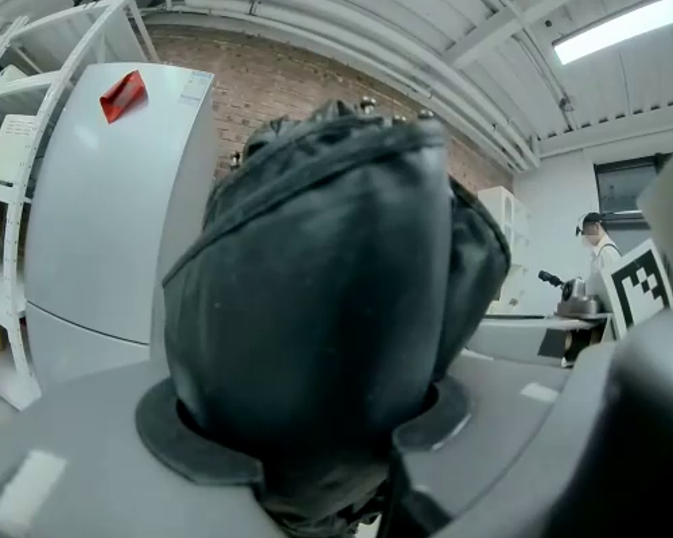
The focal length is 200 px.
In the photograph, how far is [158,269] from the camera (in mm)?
440

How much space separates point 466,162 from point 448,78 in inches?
36.36

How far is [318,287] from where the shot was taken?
0.060m

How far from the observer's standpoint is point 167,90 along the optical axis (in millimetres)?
329

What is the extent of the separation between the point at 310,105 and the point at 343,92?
339 mm

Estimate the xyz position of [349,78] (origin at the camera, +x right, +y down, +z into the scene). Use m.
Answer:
(0.147, -1.491, 1.202)

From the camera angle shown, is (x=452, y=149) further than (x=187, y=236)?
Yes

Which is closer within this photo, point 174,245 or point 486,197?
point 174,245

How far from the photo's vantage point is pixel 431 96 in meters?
1.362

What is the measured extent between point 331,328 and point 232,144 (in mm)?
1298

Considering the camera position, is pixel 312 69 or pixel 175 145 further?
pixel 312 69

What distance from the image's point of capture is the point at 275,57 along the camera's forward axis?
0.952 metres

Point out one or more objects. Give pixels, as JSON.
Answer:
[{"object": "umbrella", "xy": [326, 277]}]

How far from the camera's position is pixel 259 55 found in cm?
90.4

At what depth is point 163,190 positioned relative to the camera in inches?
15.54

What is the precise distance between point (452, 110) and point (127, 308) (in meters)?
2.577

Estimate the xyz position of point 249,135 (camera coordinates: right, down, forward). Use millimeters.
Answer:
(-509, -796, 980)

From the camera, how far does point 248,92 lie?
3.042 feet
